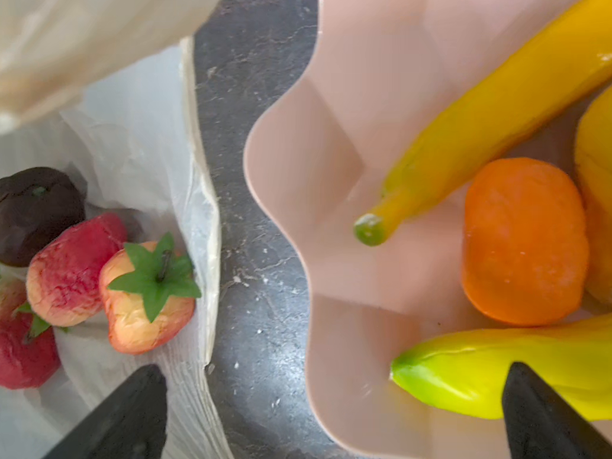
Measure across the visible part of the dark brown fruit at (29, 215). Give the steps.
True size ≈ 5.4 cm
Edge pixels: (0, 179), (51, 241)
Size in pixels = √((51 − 0)² + (241 − 179)²) = 80 px
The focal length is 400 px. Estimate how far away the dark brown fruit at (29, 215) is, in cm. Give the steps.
Distance from the camera = focal length × true size / size in pixels = 400 × 5.4 / 80 = 27.0 cm
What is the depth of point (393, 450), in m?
0.15
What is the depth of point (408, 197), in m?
0.15
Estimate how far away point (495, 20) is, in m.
0.18
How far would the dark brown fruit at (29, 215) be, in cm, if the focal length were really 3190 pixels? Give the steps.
Distance from the camera = focal length × true size / size in pixels = 3190 × 5.4 / 80 = 215.3 cm
